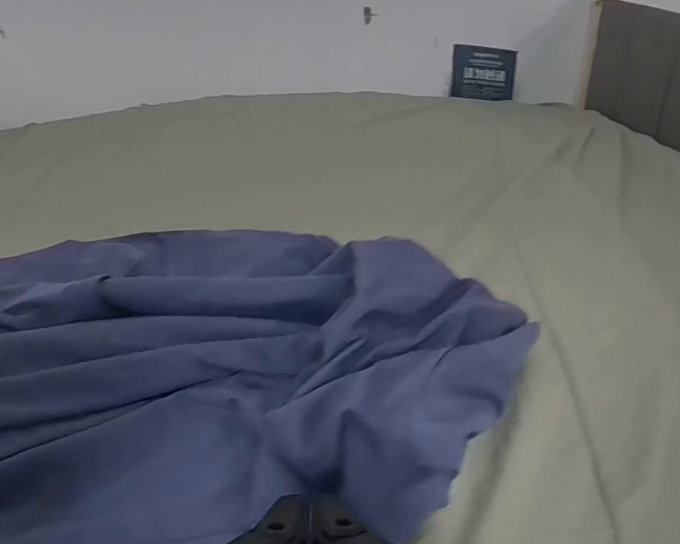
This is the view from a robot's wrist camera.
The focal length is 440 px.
1. How far is the spot at (232,272) from me, looking through this camera? Tell me briefly.
Close to 376 millimetres.
2. How much distance separates the camera from the spot at (584,187)? Tell me briefly.
Around 549 millimetres.
3. Where along the depth axis is the spot at (64,334), counting from the camera? Answer in a sentence.
Its depth is about 285 millimetres.
4. depth from camera for the spot at (345,364)
Tell me briefly.
Around 276 millimetres.
